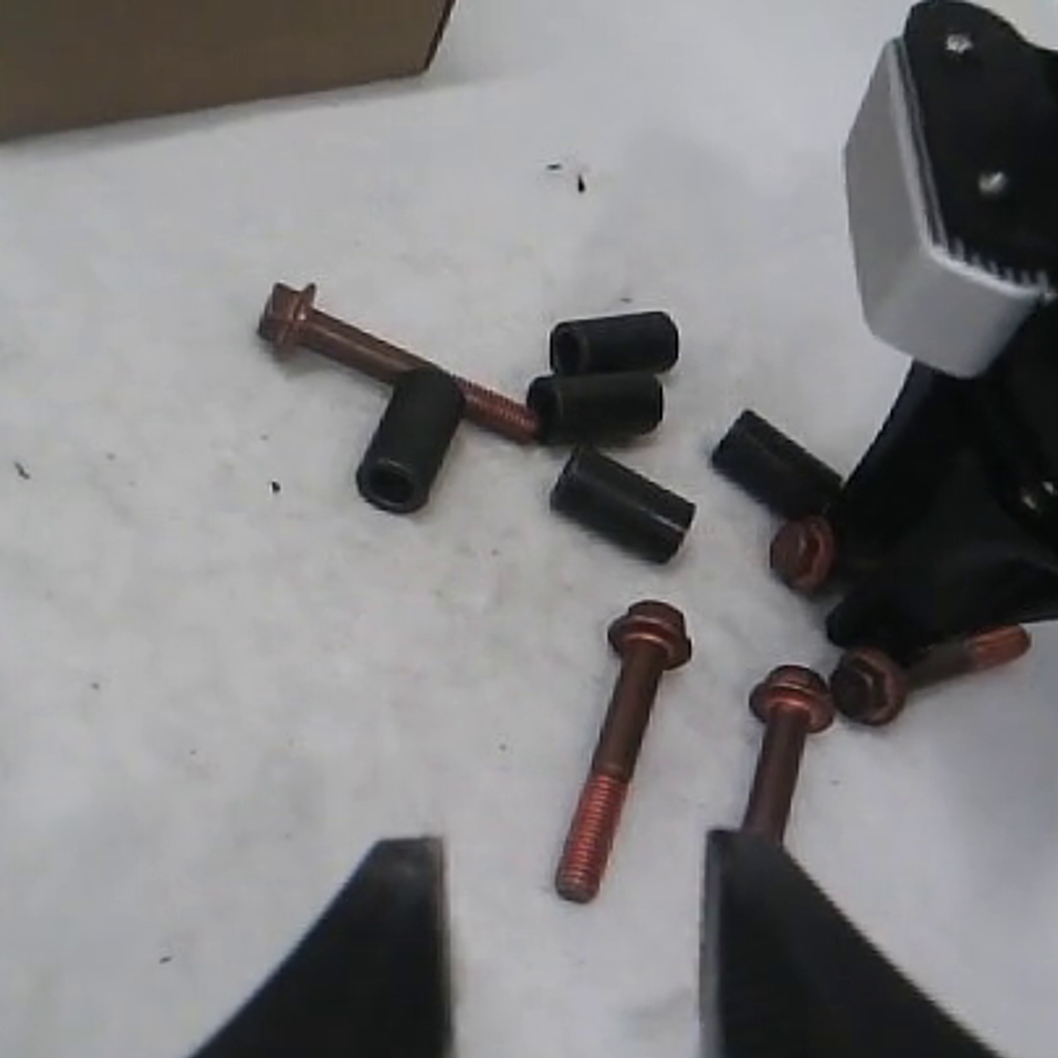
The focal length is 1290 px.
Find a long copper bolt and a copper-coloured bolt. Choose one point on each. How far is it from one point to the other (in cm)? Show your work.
Long copper bolt: pixel (653, 642), depth ≈ 29.9 cm
Copper-coloured bolt: pixel (805, 548), depth ≈ 33.5 cm
Gap in the image plane ≈ 4.8 cm
Depth gap = 33.5 - 29.9 = 3.6 cm
Straight-line distance = sqrt(gap in the image plane^2 + depth gap^2) = sqrt(4.8^2 + 3.6^2) = 6.0 cm
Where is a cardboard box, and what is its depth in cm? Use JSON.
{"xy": [1, 66], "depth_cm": 29.7}
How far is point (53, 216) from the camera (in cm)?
31.1
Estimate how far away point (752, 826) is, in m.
0.290
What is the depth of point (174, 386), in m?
0.297
